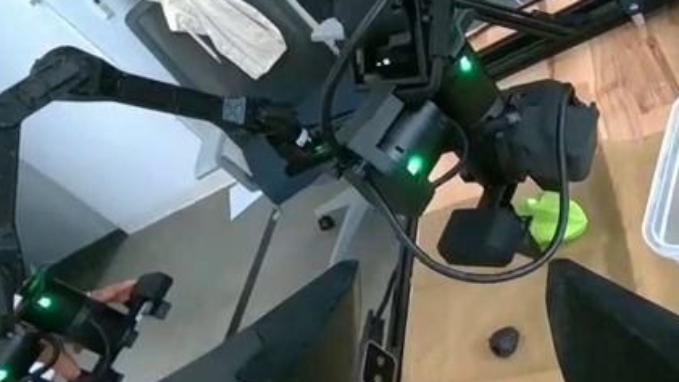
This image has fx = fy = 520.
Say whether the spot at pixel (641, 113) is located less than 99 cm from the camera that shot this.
Yep

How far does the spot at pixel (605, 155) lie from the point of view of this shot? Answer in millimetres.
It's 497 mm away.

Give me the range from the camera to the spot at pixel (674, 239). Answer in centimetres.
Approximately 35.5 cm.

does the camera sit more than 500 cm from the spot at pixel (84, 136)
Nope

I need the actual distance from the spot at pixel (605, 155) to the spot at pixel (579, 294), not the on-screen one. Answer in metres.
Approximately 0.476 m.

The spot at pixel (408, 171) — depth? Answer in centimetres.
Close to 32.2 cm.

